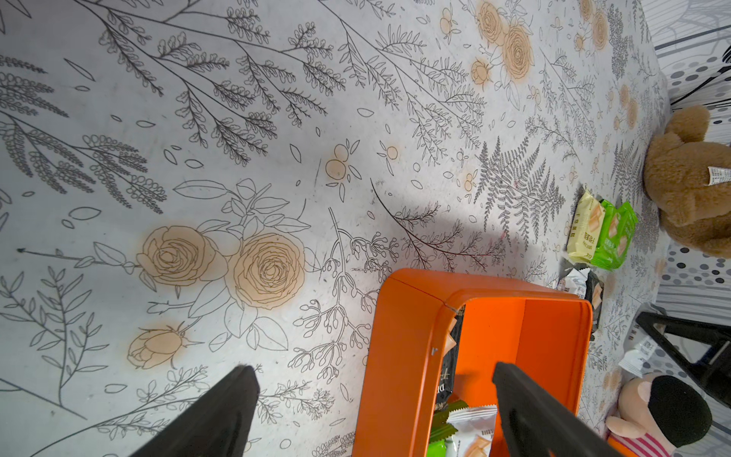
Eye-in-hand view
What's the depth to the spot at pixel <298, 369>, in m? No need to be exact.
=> 0.15 m or so.
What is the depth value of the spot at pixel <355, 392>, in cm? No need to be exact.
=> Close to 17 cm.
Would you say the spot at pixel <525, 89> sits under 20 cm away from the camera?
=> No.
